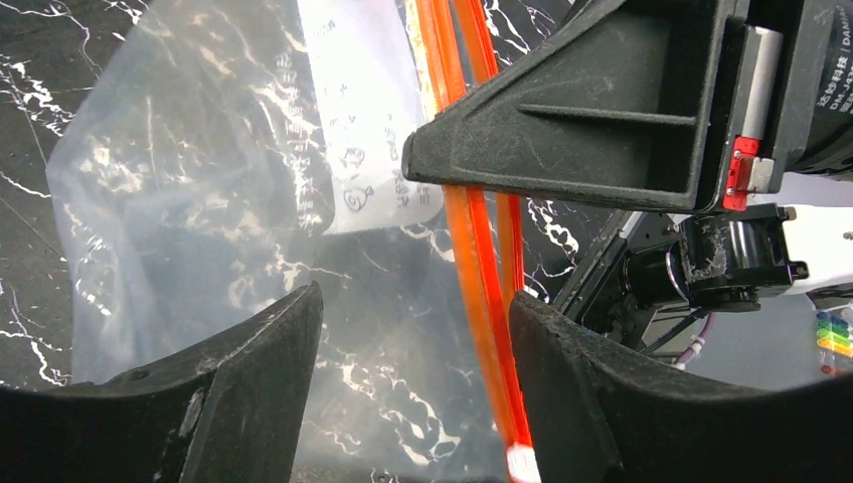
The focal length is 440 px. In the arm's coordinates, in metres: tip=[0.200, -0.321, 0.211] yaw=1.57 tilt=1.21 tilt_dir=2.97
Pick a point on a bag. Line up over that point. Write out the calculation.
Bag: pixel (181, 181)
Where the gripper would land: (306, 341)
Offset right in the picture ≈ -0.100 m
Offset up in the picture ≈ 0.110 m
Picture right, in the arm's axes = (cos(yaw), sin(yaw)) = (cos(1.57), sin(1.57)) = (0.001, 1.000)
Picture up, in the arm's axes = (-sin(yaw), cos(yaw)) = (-1.000, 0.001)
Move = offset right × picture right + offset up × picture up = -0.100 × (0.001, 1.000) + 0.110 × (-1.000, 0.001) = (-0.110, -0.100) m
Target = tip + move = (0.200, -0.321) + (-0.110, -0.100) = (0.090, -0.421) m
Length of the move = √((-0.110)² + (-0.100)²) = 0.149 m
Lined up to begin with (within 0.02 m)? 0.149 ≥ 0.02, so no
